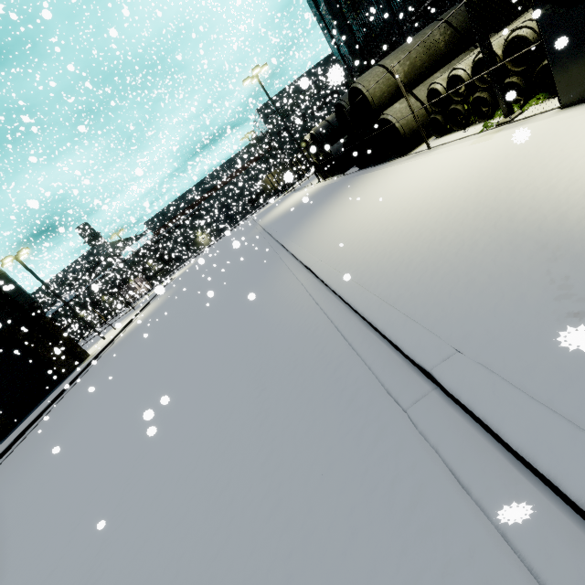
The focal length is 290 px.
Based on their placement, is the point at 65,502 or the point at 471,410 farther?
the point at 65,502

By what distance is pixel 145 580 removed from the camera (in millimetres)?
3123

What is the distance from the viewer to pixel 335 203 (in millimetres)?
12773

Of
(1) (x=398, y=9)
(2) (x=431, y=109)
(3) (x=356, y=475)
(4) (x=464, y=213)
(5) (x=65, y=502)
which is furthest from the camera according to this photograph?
(1) (x=398, y=9)

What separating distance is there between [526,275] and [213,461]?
174 inches

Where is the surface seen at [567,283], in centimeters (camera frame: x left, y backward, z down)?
(-246, -262, -8)

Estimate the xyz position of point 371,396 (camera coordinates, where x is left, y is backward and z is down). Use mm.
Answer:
(-890, -3291, 1167)

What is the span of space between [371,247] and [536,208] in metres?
2.77

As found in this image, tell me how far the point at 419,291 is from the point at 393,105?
39.2ft

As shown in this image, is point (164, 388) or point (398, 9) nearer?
point (164, 388)

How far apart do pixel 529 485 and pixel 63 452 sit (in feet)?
36.2

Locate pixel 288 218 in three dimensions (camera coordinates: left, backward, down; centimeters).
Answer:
(25, -1800, -453)

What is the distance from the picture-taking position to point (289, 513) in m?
2.77

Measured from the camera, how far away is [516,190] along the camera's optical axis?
175 inches

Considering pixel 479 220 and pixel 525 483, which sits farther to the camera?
pixel 479 220

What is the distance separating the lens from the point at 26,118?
7.50 meters

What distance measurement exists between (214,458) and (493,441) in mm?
3423

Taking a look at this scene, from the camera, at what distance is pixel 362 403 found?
330cm

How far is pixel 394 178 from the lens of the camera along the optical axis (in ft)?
32.2

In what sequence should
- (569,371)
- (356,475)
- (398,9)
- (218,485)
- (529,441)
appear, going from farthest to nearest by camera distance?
(398,9)
(218,485)
(356,475)
(569,371)
(529,441)

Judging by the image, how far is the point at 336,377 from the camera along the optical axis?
12.8 feet

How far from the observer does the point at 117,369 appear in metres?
13.6

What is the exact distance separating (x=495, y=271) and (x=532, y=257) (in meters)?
0.35
